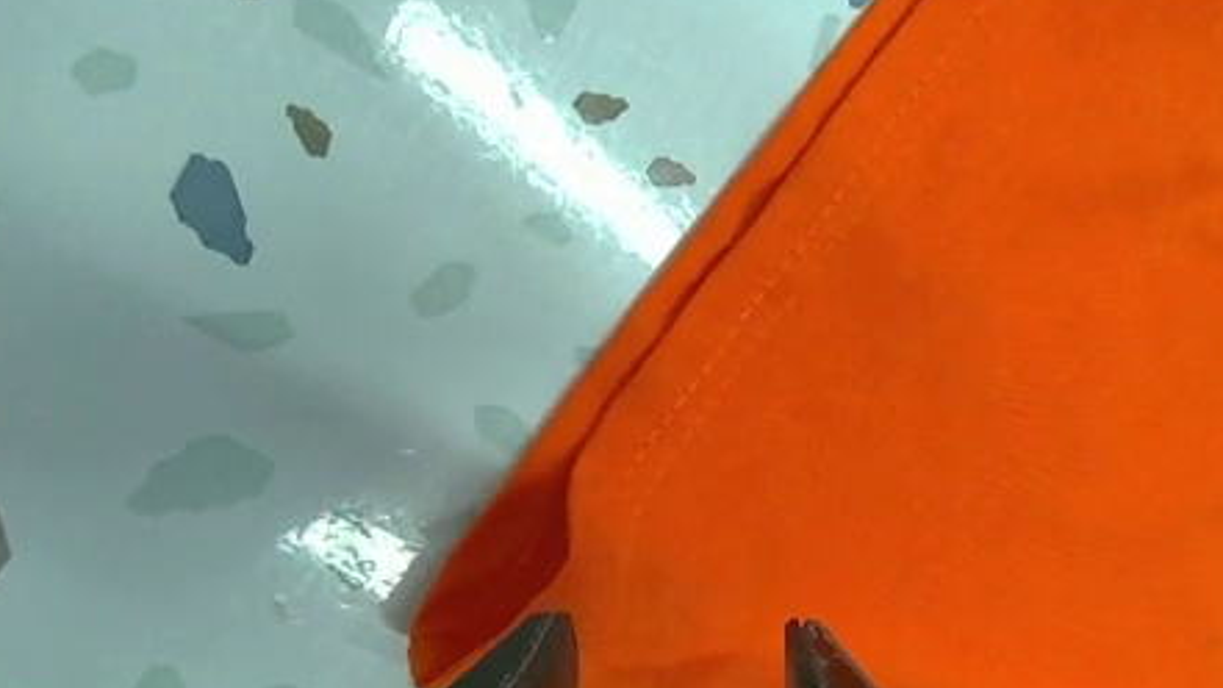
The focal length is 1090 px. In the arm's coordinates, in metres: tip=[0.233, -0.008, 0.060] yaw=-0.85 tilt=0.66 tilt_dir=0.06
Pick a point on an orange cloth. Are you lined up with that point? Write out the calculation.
Orange cloth: pixel (1127, 353)
Going straight down, the gripper lands at: (557, 506)
Error right in the picture: about 0.132 m
Error up in the picture: about 0.016 m
Picture right, in the arm's axes = (cos(yaw), sin(yaw)) = (cos(-0.85), sin(-0.85)) = (0.660, -0.751)
Picture up, in the arm's axes = (-sin(yaw), cos(yaw)) = (0.751, 0.660)
Move = error right * picture right + error up * picture up = 0.132 * (0.660, -0.751) + 0.016 * (0.751, 0.660) = (0.099, -0.089) m
Target = tip + move = (0.233, -0.008) + (0.099, -0.089) = (0.332, -0.097) m
Length of the move = sqrt(0.099^2 + (-0.089)^2) = 0.133 m
Lined up (within 0.02 m)? 0.133 >= 0.02, so no
